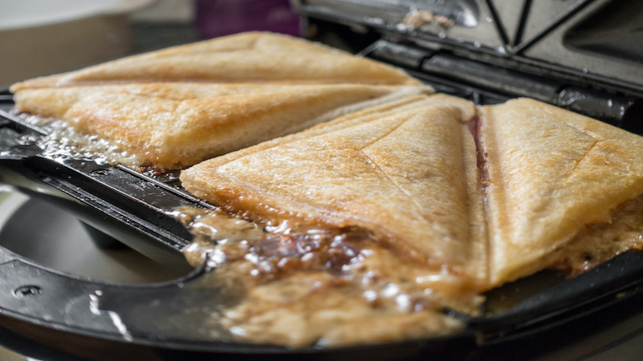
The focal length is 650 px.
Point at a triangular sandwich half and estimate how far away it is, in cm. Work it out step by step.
Pixel: (198, 115)
Edges: (18, 108), (429, 92)
Apparent size = √((429 − 18)² + (108 − 92)²) = 411 px
Real size ≈ 13.5 cm
Depth = focal length × real size ÷ apparent size = 650 × 13.5 ÷ 411 = 21.4 cm
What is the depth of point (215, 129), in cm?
20.2
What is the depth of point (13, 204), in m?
0.230
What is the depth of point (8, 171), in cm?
19.7
